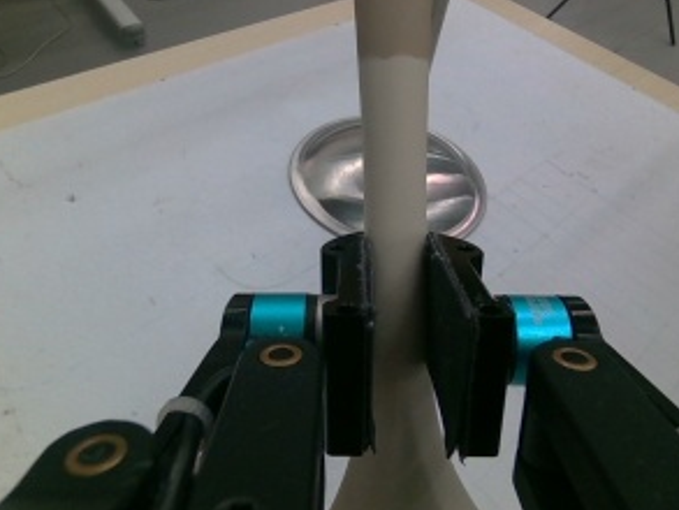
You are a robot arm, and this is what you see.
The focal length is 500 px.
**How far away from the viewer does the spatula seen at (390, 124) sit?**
92 mm.

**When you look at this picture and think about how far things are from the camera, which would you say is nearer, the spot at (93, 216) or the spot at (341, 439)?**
The spot at (341, 439).

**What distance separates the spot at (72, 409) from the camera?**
239 mm.

